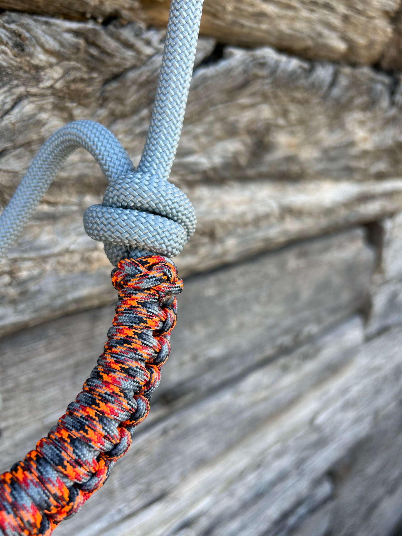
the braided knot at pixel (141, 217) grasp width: 2.7 cm
